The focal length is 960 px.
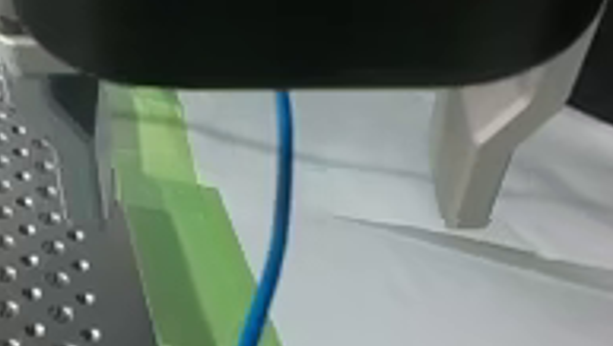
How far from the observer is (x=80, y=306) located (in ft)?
1.146

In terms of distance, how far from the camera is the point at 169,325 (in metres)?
0.358

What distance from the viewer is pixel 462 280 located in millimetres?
471

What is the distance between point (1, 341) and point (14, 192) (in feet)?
0.309

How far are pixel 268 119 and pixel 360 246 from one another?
0.399 feet

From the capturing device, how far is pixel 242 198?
463mm

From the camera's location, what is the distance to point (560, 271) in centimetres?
51.8

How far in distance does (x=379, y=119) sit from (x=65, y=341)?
344 millimetres

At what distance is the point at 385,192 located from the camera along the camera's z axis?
1.743 ft

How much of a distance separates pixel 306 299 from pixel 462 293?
0.090 m

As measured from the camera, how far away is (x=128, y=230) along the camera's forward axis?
1.321 ft

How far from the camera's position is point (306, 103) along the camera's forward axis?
1.987 feet

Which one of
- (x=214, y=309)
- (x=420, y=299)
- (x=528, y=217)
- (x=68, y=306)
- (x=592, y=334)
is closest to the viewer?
(x=68, y=306)

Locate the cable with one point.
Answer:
[262,312]

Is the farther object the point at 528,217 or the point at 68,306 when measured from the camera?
the point at 528,217

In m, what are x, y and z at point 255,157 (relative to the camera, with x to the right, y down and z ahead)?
(-0.027, -0.008, 0.508)

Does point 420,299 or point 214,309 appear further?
point 420,299

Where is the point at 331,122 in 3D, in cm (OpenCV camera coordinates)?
(1.5, -3.1, 59.6)
